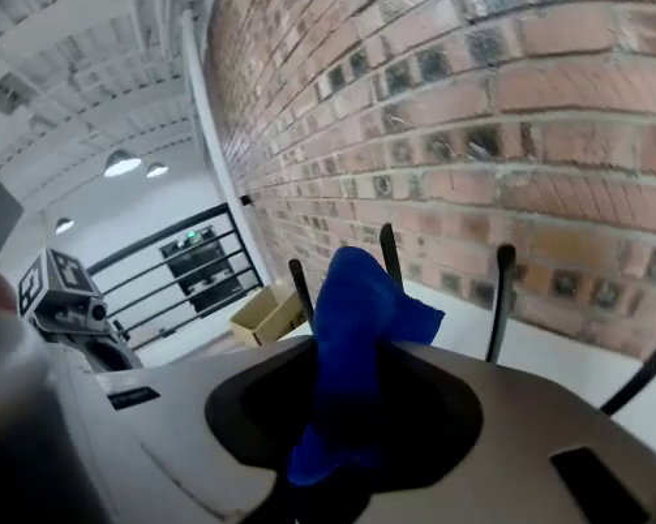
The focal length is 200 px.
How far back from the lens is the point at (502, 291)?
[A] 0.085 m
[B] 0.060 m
A
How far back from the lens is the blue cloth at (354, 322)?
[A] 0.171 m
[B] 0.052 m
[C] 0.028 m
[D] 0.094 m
D
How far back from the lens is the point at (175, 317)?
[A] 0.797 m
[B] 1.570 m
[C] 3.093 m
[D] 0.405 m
B
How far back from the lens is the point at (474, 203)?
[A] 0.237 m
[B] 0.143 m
A
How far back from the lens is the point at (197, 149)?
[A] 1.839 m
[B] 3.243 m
B
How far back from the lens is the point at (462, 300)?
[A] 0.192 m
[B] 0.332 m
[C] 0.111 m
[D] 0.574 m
B
